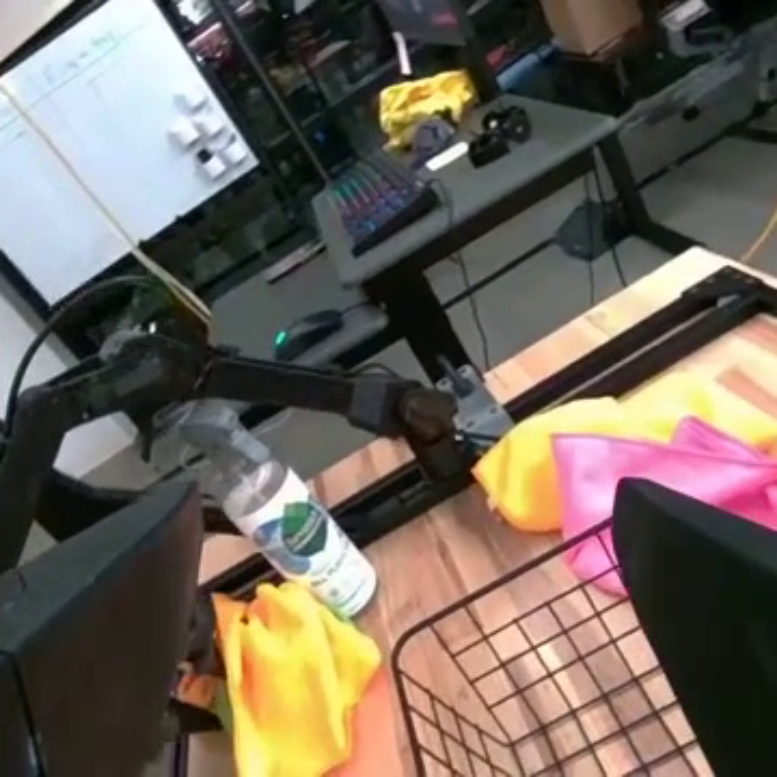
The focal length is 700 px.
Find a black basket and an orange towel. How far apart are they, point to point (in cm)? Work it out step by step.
Black basket: pixel (536, 693), depth ≈ 54.0 cm
Orange towel: pixel (301, 659), depth ≈ 59.8 cm
Gap across the image ≈ 18.6 cm
Depth gap = 59.8 - 54.0 = 5.8 cm
Distance = √(gap across the image² + depth gap²) = √(18.6² + 5.8²) = 19.5 cm
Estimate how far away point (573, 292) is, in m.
2.712
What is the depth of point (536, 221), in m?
3.400
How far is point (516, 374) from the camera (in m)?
0.895
